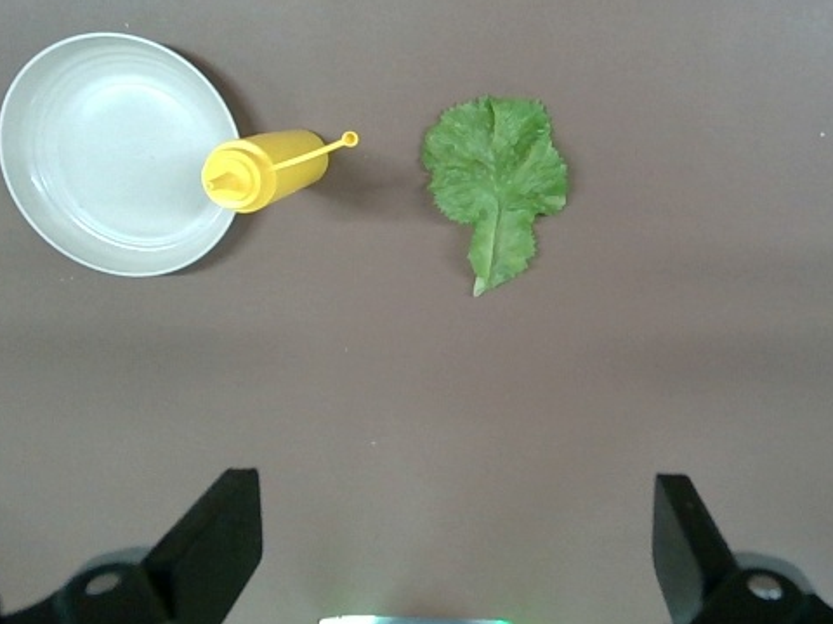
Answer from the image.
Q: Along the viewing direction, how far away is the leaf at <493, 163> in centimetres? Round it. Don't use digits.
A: fifty-five centimetres
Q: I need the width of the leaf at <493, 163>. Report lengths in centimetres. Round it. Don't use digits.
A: eleven centimetres
